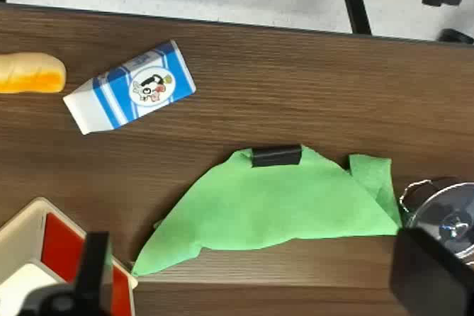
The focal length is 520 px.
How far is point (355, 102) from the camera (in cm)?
51.8
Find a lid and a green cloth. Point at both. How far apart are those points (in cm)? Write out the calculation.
Lid: at (458, 215), depth ≈ 56.2 cm
Green cloth: at (249, 207), depth ≈ 55.7 cm
Gap in the image plane ≈ 22.6 cm
Depth gap = 56.2 - 55.7 = 0.5 cm
Total distance = sqrt(gap in the image plane^2 + depth gap^2) = sqrt(22.6^2 + 0.5^2) = 22.6 cm
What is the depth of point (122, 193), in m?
0.548
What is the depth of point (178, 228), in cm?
56.1
